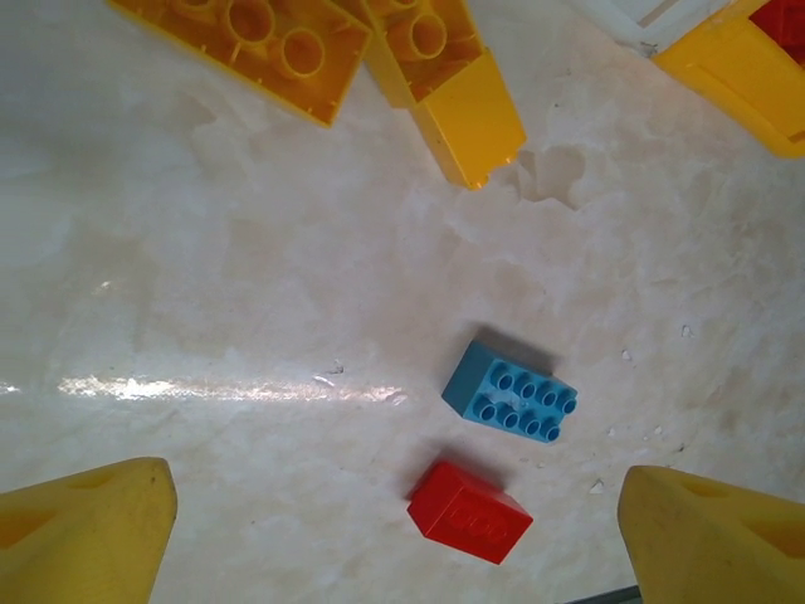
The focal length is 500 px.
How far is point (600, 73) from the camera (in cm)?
21.4
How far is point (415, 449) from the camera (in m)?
0.243
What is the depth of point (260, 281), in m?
0.182
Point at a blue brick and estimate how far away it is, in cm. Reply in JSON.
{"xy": [493, 390], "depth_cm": 22.5}
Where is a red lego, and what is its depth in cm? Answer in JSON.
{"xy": [457, 508], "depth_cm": 24.0}
